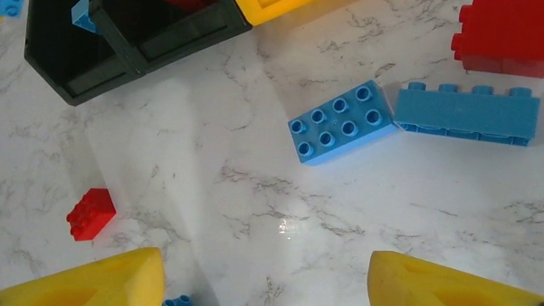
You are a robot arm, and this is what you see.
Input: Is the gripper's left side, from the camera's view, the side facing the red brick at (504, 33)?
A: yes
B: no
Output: B
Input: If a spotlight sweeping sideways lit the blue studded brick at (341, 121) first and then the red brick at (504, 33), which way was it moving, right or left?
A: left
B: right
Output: B
